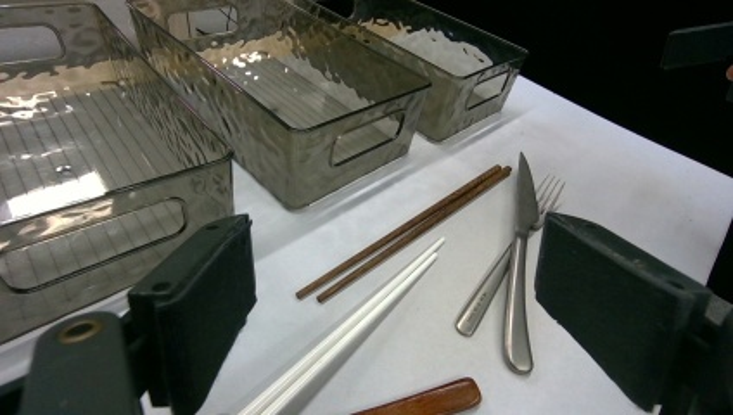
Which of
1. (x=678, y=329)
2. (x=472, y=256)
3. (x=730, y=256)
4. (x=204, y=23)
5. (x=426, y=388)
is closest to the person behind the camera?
(x=678, y=329)

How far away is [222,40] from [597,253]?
465 millimetres

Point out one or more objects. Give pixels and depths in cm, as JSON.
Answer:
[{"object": "knife", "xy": [521, 260], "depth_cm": 28.4}, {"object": "white chopsticks", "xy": [346, 334], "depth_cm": 23.0}]

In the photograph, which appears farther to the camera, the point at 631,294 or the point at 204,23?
the point at 204,23

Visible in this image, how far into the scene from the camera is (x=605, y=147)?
0.466 m

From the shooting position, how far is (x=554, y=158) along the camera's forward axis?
0.427 metres

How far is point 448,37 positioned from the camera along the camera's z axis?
49.5cm

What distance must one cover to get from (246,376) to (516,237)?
0.727 ft

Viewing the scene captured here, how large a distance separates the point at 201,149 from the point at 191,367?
0.215 metres

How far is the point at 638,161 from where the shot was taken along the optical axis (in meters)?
0.454

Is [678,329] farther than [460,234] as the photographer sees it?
No

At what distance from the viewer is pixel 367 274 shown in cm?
26.6

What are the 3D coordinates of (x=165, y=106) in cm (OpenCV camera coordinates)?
(-15.0, -7.6, 28.0)

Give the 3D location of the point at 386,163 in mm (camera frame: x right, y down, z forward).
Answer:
(21, -41, 355)

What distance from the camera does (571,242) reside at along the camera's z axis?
8.1 cm

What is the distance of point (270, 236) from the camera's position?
0.900 ft

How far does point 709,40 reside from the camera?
259mm

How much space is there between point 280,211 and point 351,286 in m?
0.084
